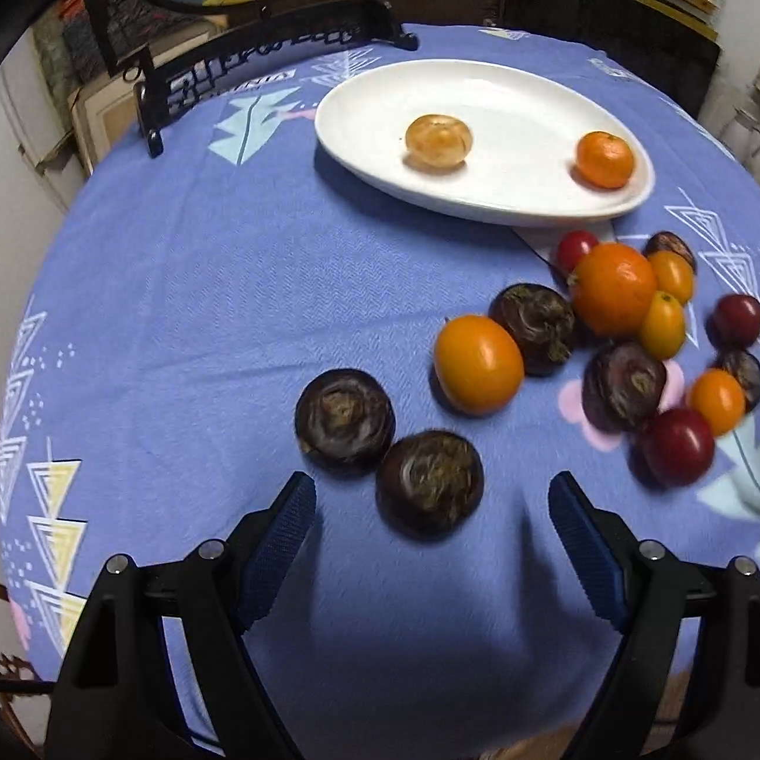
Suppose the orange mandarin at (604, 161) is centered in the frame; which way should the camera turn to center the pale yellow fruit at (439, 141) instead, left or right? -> left
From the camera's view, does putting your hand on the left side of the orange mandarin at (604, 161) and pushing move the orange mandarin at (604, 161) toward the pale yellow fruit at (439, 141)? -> no
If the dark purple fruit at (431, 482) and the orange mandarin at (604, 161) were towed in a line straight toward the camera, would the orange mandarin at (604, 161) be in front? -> no
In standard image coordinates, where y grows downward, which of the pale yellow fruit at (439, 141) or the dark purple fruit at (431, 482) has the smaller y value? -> the pale yellow fruit
